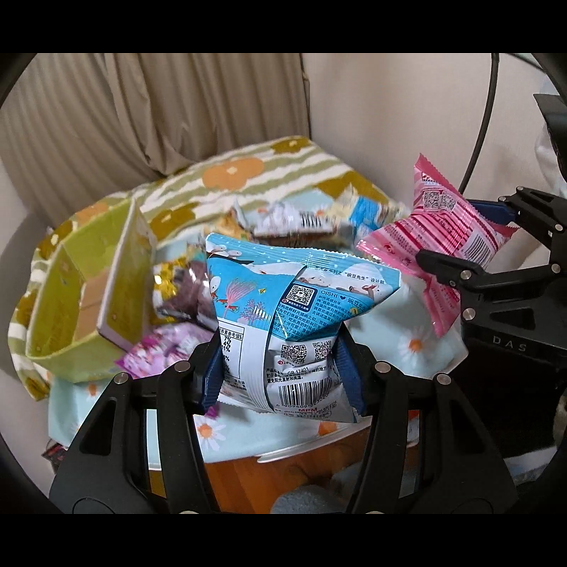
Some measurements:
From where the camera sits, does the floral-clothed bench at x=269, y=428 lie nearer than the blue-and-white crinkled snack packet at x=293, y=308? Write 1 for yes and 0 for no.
0

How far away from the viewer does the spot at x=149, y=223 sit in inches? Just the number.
33

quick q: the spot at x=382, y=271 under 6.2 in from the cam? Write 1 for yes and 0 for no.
1

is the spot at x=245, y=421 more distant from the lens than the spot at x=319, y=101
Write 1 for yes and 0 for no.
0

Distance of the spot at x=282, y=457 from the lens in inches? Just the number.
7

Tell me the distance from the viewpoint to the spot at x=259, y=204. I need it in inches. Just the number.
31

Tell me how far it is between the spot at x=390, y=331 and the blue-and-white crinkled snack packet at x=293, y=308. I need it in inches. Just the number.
9

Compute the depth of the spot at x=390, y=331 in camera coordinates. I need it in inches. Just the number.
10

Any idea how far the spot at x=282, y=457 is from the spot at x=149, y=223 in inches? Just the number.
39

